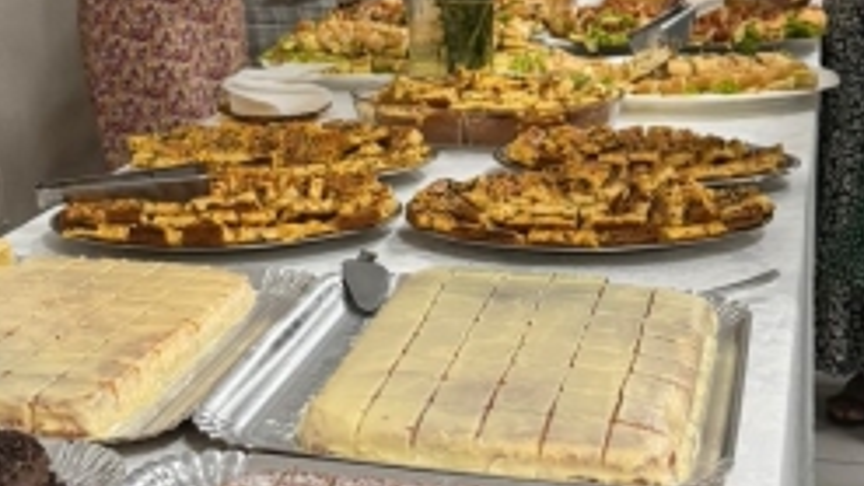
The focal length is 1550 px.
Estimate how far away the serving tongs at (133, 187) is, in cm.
180.2
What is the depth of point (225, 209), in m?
1.711
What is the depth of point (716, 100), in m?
2.258
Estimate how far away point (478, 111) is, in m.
2.164
